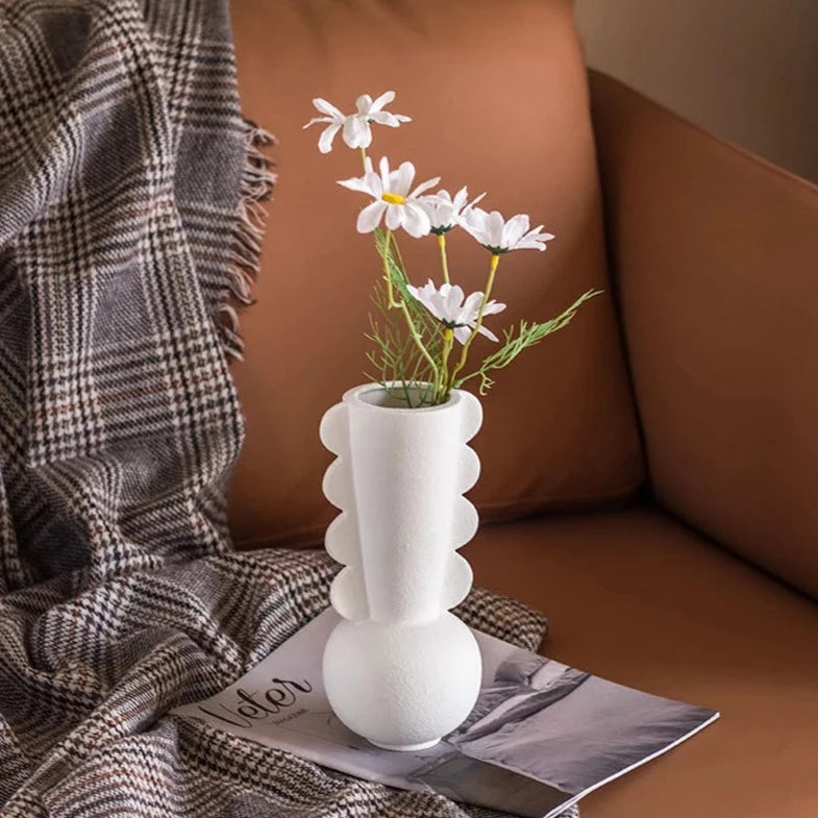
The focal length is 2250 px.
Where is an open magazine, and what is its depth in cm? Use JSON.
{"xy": [489, 750], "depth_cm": 141.6}
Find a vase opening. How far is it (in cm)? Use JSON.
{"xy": [399, 396], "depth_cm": 136.9}
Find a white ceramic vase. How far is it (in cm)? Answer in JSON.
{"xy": [399, 565], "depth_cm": 137.3}
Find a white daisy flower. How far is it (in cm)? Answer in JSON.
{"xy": [354, 121], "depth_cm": 130.5}
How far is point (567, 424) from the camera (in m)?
1.757
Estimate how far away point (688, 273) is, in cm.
170.0
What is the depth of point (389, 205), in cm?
129.4
